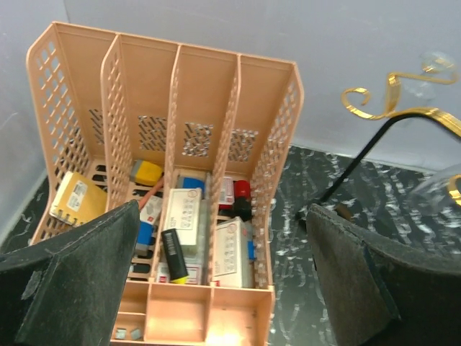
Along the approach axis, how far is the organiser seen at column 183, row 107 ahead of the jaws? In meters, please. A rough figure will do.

The organiser seen at column 183, row 107 is 0.29 m ahead.

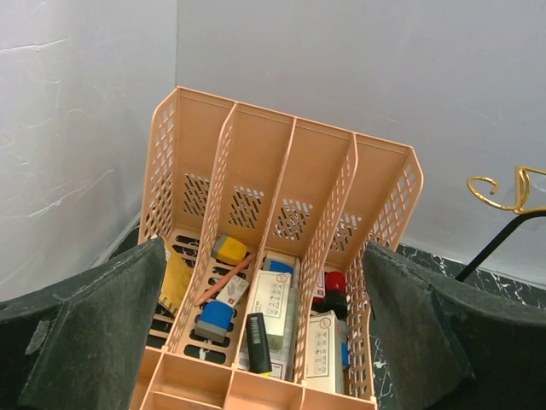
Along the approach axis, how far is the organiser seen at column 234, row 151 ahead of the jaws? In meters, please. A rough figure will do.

The organiser seen at column 234, row 151 is 0.29 m ahead.

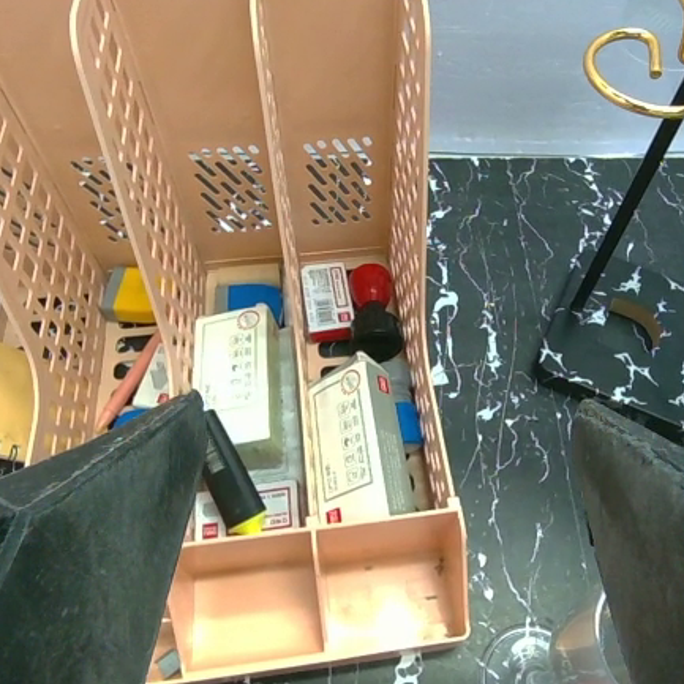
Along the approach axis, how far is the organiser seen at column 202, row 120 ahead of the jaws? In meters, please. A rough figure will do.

The organiser seen at column 202, row 120 is 0.29 m ahead.

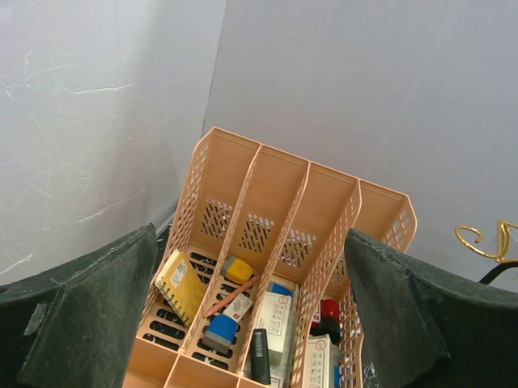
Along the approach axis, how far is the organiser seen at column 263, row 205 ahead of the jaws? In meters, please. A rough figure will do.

The organiser seen at column 263, row 205 is 0.26 m ahead.

